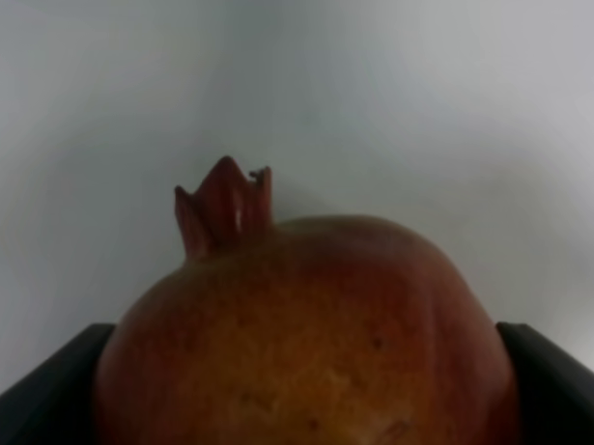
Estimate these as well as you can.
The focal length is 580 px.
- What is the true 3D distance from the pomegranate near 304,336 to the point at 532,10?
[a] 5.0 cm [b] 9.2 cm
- b
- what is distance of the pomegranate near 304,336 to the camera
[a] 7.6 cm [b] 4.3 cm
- a
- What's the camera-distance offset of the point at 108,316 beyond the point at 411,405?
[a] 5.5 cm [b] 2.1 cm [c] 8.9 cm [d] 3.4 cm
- a
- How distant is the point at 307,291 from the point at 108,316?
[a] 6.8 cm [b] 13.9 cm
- a
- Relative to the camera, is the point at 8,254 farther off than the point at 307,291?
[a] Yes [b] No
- a
